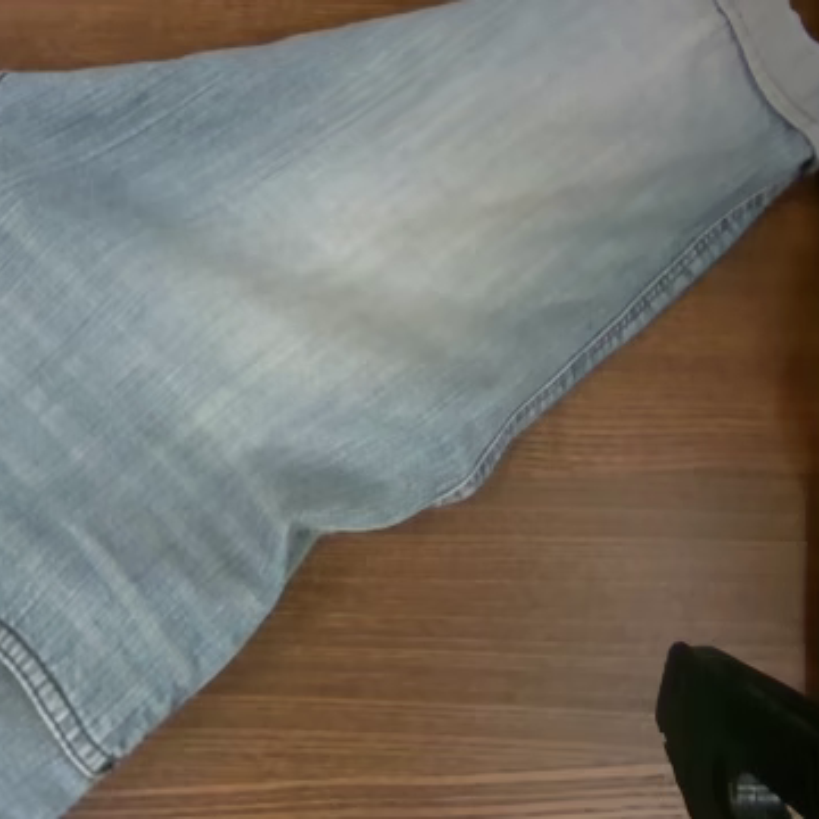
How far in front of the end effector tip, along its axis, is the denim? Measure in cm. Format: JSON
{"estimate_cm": 21.7}
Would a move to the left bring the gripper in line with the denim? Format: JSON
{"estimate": true}
